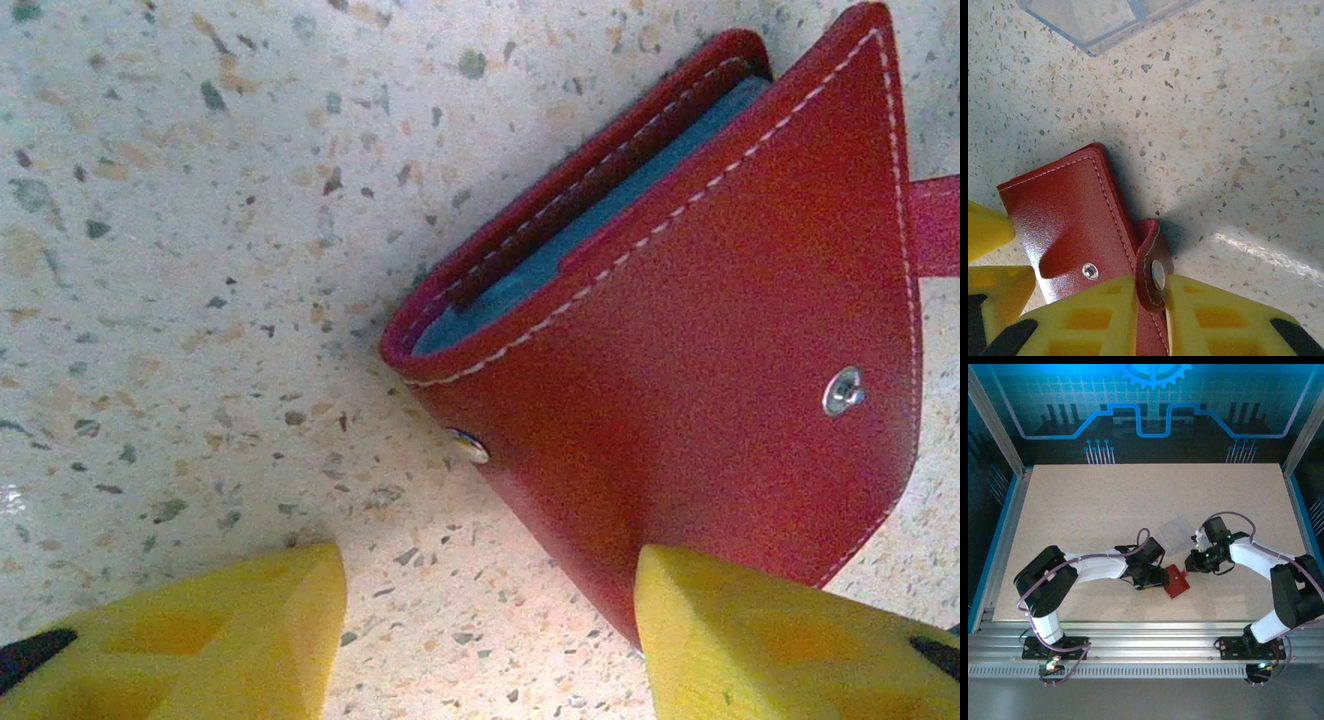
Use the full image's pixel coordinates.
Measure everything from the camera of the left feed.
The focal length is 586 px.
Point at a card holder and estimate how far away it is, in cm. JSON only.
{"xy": [705, 345], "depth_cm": 7.9}
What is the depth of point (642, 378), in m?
0.076
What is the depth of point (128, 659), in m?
0.058
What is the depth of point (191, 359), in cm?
7.2
